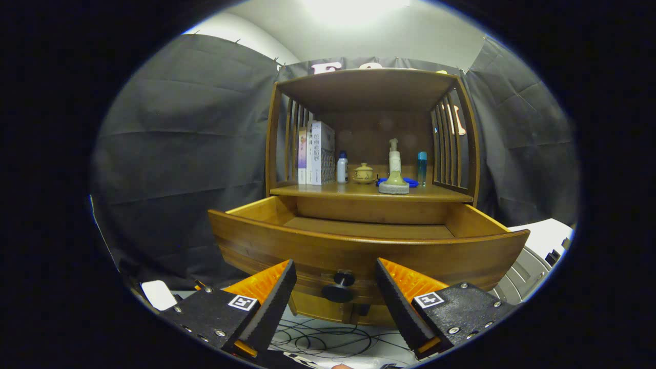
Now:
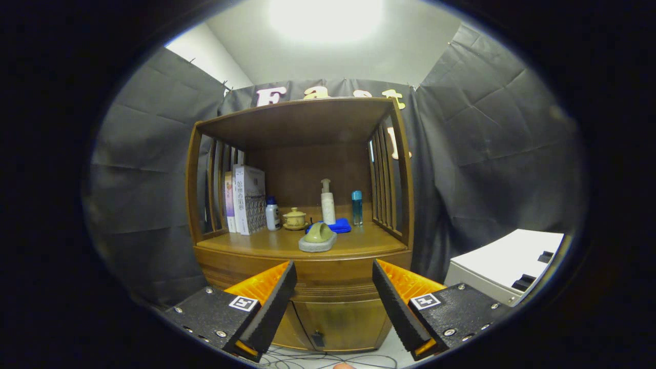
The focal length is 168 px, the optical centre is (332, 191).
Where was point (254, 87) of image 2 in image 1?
[308, 62]
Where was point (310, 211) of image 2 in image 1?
[377, 169]
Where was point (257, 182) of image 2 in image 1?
[329, 138]
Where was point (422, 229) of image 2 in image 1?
hidden
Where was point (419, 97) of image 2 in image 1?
[469, 80]
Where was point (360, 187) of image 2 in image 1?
[424, 149]
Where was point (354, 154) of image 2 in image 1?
[418, 121]
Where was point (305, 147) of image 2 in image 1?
[374, 112]
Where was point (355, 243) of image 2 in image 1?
[426, 192]
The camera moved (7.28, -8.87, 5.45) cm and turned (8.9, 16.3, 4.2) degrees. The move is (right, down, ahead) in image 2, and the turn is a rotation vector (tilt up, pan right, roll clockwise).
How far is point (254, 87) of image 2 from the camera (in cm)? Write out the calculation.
Match in image 1: (308, 62)
Lens distortion: too large to triangulate
Depth: about 122.7 cm
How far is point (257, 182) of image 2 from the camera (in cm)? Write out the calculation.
Match in image 1: (329, 138)
Lens distortion: too large to triangulate
Depth: about 57.0 cm
